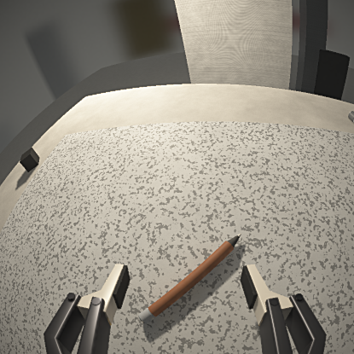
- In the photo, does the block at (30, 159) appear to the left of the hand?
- yes
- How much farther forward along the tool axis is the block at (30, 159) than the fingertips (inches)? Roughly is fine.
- 7 in
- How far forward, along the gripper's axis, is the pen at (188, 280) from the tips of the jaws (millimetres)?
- 9 mm
